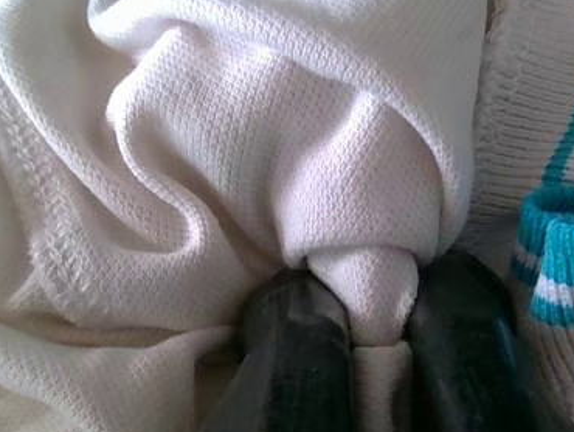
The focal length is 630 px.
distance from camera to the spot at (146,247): 88 mm.
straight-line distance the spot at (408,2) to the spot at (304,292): 38 mm.
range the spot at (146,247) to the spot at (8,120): 29 mm.
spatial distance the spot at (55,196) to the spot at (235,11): 35 mm.
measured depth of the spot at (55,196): 90 mm.
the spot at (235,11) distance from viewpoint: 84 mm.
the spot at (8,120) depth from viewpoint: 96 mm.
